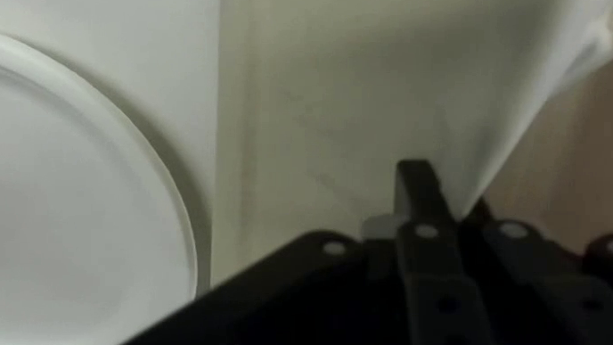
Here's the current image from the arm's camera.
Which one is deeper in the image, point (x=36, y=246) or point (x=253, y=217)?
1: point (x=253, y=217) 2: point (x=36, y=246)
Answer:
2
How distant is point (x=9, y=166) from point (x=36, y=246)?
1: 47 millimeters 2: 27 millimeters
Answer:
1
Camera distance of point (x=436, y=143)?
1: 262 millimeters 2: 429 millimeters 3: 160 millimeters
Answer:
3
Give me the range from the camera to point (x=9, y=166).
1: 772 millimeters 2: 317 millimeters 3: 203 millimeters 4: 494 millimeters
Answer:
2
distance point (x=364, y=158) and point (x=173, y=36)
1: 75 millimeters 2: 136 millimeters
Answer:
2
From this vantage point, how far off is point (x=173, y=36)?
1: 129 millimeters 2: 593 millimeters 3: 60 millimeters 4: 276 millimeters
Answer:
4
